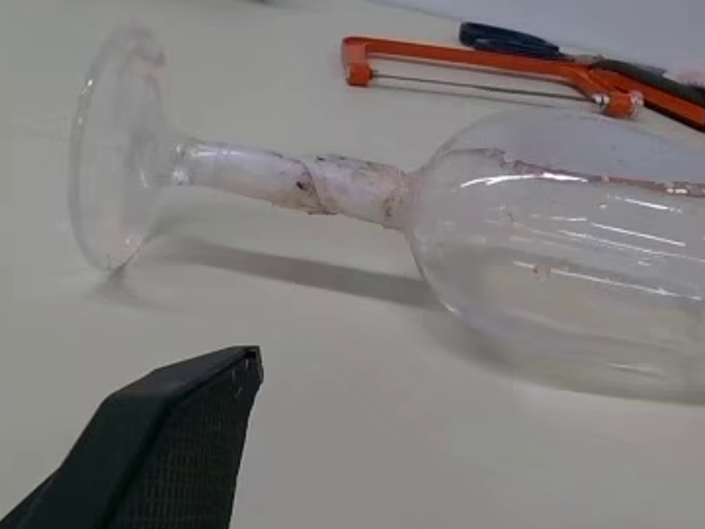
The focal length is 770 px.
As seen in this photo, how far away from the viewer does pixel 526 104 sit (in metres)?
0.46

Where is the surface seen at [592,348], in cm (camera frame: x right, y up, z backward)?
(7.2, -2.6, -22.4)

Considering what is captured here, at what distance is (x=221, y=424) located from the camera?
0.09 m

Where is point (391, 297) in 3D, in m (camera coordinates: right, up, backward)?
(0.013, -0.011, -0.239)

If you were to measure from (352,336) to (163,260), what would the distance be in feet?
0.21

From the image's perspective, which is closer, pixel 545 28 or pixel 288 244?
pixel 288 244

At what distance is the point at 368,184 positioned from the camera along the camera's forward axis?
0.23 m

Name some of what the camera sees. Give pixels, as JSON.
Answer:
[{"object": "wine glass", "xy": [471, 237]}]

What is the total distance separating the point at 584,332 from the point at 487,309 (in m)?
0.03

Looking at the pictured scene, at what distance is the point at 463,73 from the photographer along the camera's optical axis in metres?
0.49

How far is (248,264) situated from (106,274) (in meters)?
0.04

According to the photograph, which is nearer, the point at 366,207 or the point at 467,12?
the point at 366,207

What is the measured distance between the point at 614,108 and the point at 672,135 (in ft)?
0.14

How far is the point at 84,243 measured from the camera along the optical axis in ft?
0.79

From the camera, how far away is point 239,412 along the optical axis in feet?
0.31

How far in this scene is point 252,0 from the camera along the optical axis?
55.0 cm

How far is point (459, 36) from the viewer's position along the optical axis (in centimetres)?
56.0

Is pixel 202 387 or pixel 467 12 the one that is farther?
pixel 467 12
